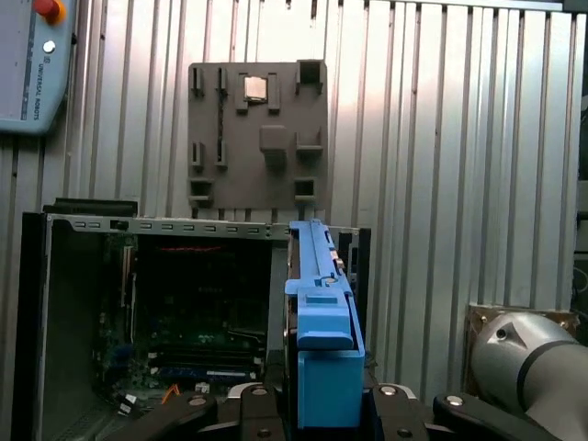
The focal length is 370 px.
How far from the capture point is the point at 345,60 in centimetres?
55.0

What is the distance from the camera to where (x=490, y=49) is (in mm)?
551

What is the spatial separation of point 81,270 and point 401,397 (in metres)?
0.465

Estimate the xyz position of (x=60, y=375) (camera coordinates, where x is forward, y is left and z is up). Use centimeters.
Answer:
(41.6, 26.7, -17.4)

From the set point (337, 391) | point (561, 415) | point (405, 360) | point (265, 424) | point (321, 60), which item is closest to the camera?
point (265, 424)

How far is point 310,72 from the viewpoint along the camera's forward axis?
1.702 ft

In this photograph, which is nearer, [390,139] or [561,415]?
[561,415]

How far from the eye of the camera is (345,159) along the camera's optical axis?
0.548m

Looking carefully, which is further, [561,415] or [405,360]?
[405,360]

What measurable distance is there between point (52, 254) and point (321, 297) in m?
0.376

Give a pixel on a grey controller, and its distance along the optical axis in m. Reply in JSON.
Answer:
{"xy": [33, 65], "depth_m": 0.509}

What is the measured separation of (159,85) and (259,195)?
0.226 metres

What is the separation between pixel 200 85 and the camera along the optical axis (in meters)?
0.525

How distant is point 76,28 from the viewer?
0.553 meters

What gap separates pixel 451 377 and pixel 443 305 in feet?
0.360

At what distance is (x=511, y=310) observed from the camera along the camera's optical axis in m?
0.536

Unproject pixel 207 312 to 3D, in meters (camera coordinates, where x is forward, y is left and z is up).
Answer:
(0.525, 0.122, -0.127)

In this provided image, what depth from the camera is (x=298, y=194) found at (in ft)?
1.693
